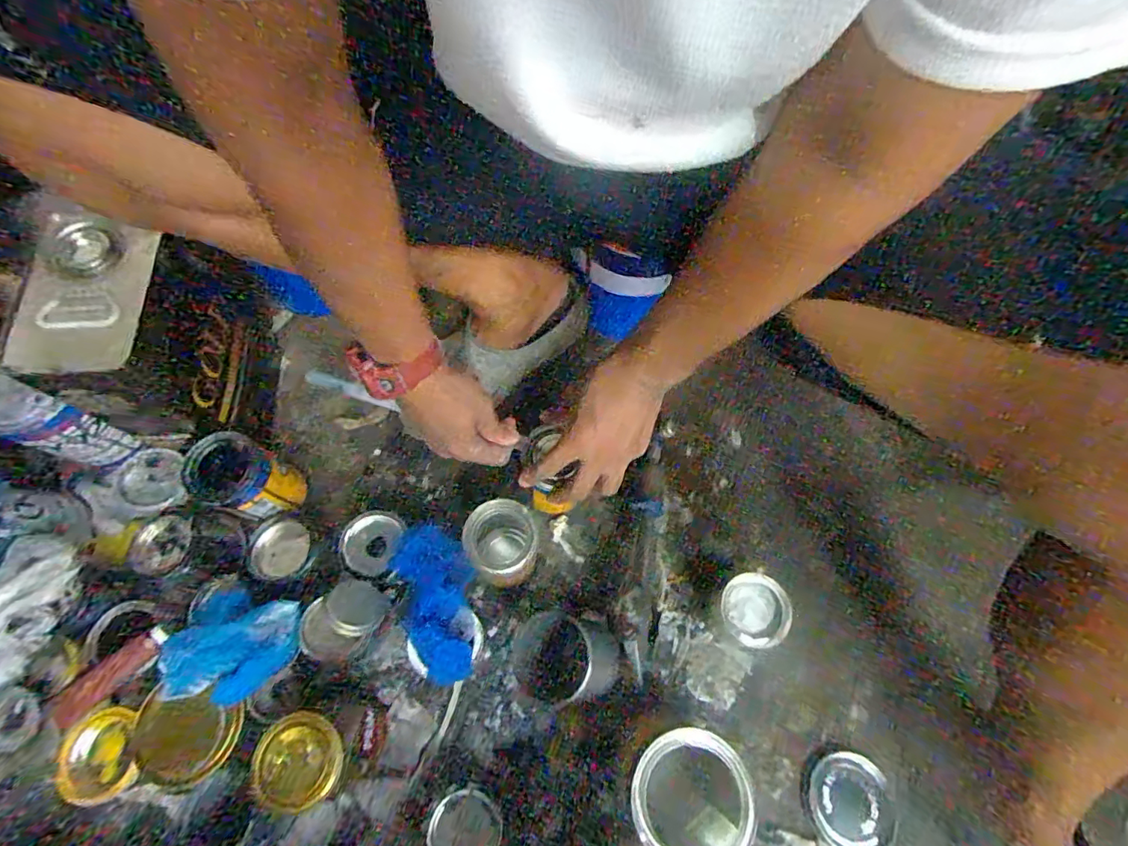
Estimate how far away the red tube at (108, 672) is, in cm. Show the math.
Edge pixels: (50, 722), (164, 630)
True size ≈ 13.6 cm
Size in pixels = √((164 - 50)² + (722 - 630)²) = 146 px
Focal length ≈ 520 px
Distance = focal length × true size / size in pixels = 520 × 13.6 / 146 = 48.4 cm
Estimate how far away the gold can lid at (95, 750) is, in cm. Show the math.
Edge pixels: (96, 710), (96, 805)
True size ≈ 8.6 cm
Size in pixels = 805 - 710 = 95 px
Distance = focal length × true size / size in pixels = 520 × 8.6 / 95 = 47.1 cm
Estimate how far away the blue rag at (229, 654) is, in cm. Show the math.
Edge pixels: (160, 648), (298, 648)
True size ≈ 12.9 cm
Size in pixels = 298 - 160 = 138 px
Distance = focal length × true size / size in pixels = 520 × 12.9 / 138 = 48.6 cm
